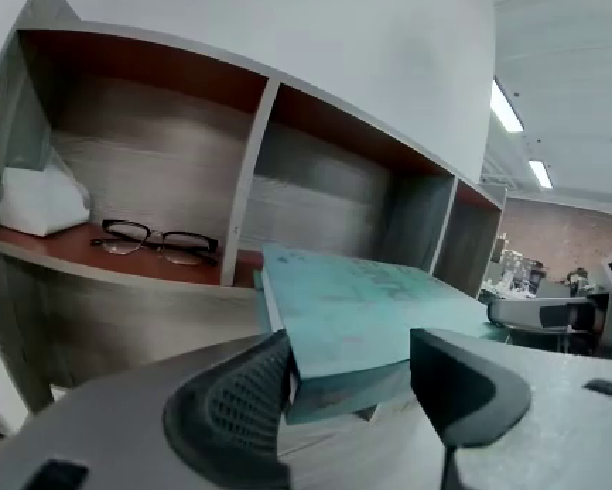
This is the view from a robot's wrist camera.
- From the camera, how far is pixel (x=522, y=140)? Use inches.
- Around 77in.
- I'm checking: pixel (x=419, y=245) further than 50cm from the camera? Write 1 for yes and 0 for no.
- 0
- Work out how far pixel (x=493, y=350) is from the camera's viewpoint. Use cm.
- Depth: 6cm.
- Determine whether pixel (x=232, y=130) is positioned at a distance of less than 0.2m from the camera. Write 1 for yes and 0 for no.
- 0
